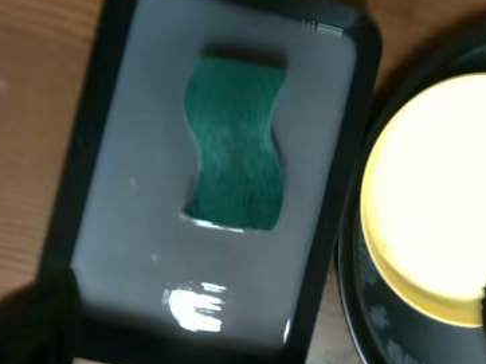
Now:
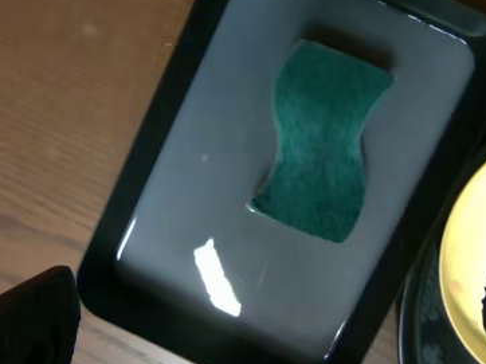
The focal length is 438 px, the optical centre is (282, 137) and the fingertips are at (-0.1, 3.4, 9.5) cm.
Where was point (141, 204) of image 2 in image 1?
[82, 239]
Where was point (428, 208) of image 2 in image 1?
[341, 182]
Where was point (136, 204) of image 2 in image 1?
[77, 240]
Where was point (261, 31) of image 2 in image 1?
[162, 57]
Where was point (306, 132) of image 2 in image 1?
[219, 137]
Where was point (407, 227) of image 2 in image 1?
[328, 203]
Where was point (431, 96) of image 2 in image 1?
[325, 84]
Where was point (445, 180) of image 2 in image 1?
[350, 154]
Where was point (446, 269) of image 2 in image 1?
[369, 232]
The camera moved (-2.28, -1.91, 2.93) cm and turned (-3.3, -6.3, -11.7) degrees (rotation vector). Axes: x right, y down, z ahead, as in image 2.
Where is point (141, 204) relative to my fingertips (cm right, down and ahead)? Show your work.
In image 1: (82, 239)
Lens distortion: small
Corrected for the turn = (82, 239) rotated by (3.3, 6.3, 11.7) degrees = (126, 174)
Parallax in y = 174 − 204 = -30 px
Pixels from centre = 174 − 137 = 37 px
Depth = (focal length × move down − pixels from centre × move ahead) ÷ parallax = (438 × (-1.91) − 37 × 2.93) ÷ (-30) = (-836.58 − 108.41) ÷ (-30) = -944.99 ÷ (-30) = 31.5 cm
Right of the camera = (x − centre x) × depth ÷ focal length = (141 − 282) × 31.5 ÷ 438 = -10.1 cm
Down from the camera = (y − centre y) × depth ÷ focal length = (204 − 137) × 31.5 ÷ 438 = 4.8 cm
From the fingertips = (right, down, depth) − fingertips = (-10.1, 4.8, 31.5) − (-0.1, 3.4, 9.5) = (-10.0, 1.4, 22.0) cm
Would closing now pinch that exact spot? no
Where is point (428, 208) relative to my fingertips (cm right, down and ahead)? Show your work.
In image 1: (341, 182)
Lens distortion: small
Corrected for the turn = (341, 182) rotated by (3.3, 6.3, 11.7) degrees = (382, 174)
Parallax in x = 382 − 428 = -46 px
Pixels from centre = 382 − 282 = 100 px
Depth = (focal length × move right − pixels from centre × move ahead) ÷ parallax = (438 × (-2.28) − 100 × 2.93) ÷ (-46) = (-998.64 − 293) ÷ (-46) = -1291.64 ÷ (-46) = 28.1 cm
Right of the camera = (x − centre x) × depth ÷ focal length = (428 − 282) × 28.1 ÷ 438 = 9.4 cm
Down from the camera = (y − centre y) × depth ÷ focal length = (208 − 137) × 28.1 ÷ 438 = 4.6 cm
From the fingertips = (right, down, depth) − fingertips = (9.4, 4.6, 28.1) − (-0.1, 3.4, 9.5) = (9.5, 1.2, 18.6) cm
Would closing now pinch that exact spot? no
